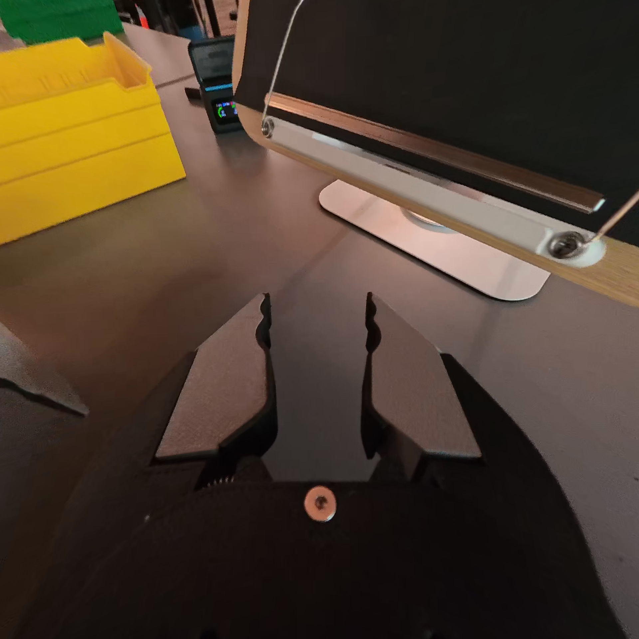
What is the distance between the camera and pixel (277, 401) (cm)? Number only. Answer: 17.6
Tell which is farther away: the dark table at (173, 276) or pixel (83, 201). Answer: pixel (83, 201)
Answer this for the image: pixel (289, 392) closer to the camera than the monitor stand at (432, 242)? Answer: yes
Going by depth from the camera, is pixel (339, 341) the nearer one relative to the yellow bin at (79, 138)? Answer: yes
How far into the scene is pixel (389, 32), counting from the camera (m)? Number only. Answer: 0.145
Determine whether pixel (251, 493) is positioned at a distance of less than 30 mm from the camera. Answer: no
